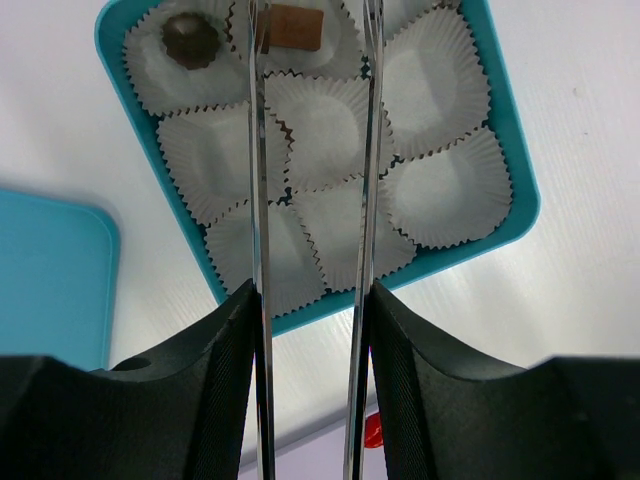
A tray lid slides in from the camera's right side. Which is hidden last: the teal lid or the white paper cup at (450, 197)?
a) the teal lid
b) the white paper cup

a

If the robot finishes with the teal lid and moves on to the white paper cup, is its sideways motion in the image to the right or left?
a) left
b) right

b

